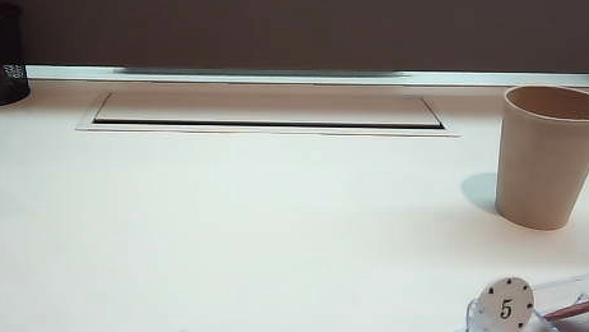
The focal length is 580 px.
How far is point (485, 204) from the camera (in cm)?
46.9
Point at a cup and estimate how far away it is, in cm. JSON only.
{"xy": [553, 127], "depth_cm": 39.6}
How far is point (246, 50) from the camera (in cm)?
70.5
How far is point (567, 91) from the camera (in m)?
0.448
